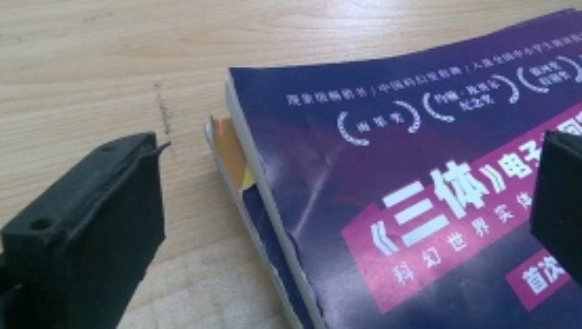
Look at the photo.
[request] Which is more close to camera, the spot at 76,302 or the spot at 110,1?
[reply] The spot at 76,302, it seems.
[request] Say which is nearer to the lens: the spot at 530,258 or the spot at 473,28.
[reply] Going with the spot at 530,258.
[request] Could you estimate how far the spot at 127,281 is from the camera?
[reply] The spot at 127,281 sits about 8.2 cm away.
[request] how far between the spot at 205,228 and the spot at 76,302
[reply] Close to 9.7 cm.
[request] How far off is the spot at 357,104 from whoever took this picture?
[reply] Around 15.2 cm.
